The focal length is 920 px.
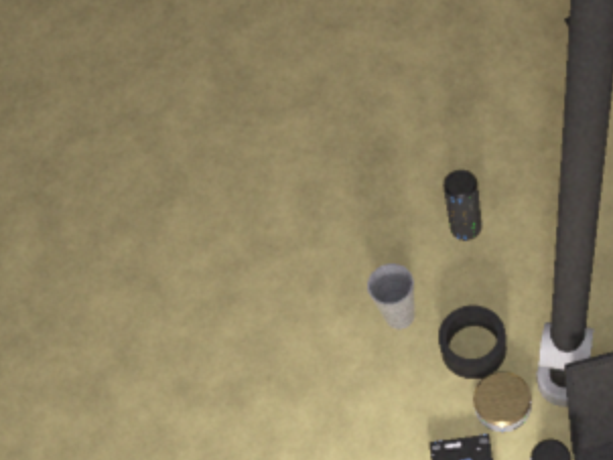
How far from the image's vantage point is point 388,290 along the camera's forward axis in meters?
1.426

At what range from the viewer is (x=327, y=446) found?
4.460ft

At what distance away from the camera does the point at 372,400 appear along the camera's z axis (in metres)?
1.382

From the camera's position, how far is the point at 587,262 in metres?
1.062
